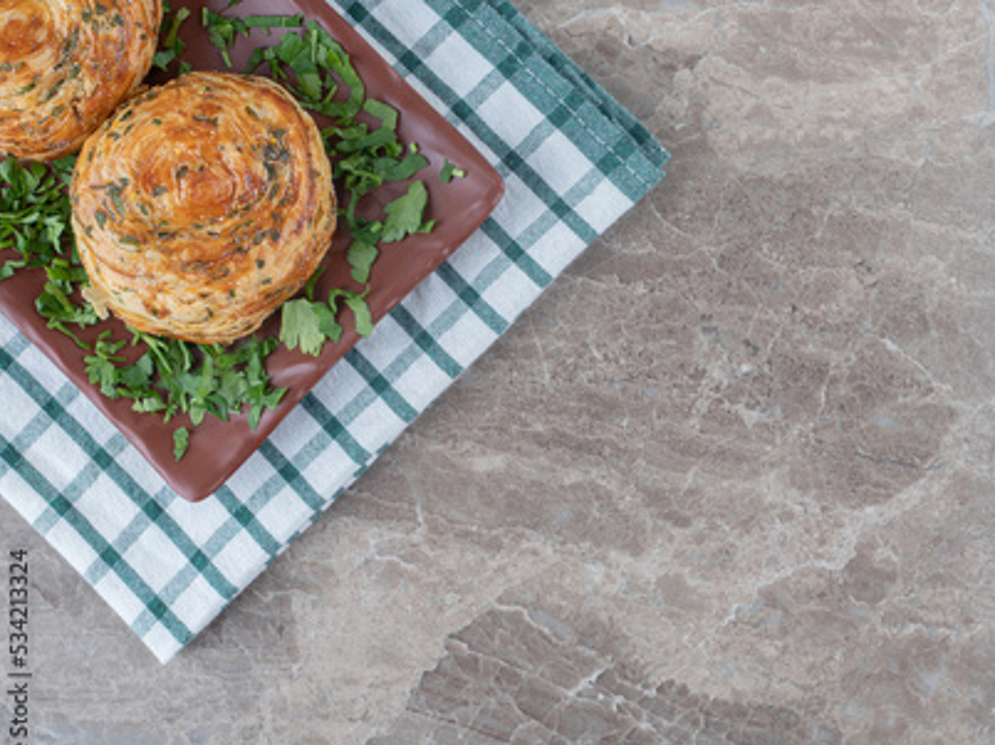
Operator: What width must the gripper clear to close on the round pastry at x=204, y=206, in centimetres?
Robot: about 9.8 cm
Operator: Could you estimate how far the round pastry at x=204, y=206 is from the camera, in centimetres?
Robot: about 44.6 cm
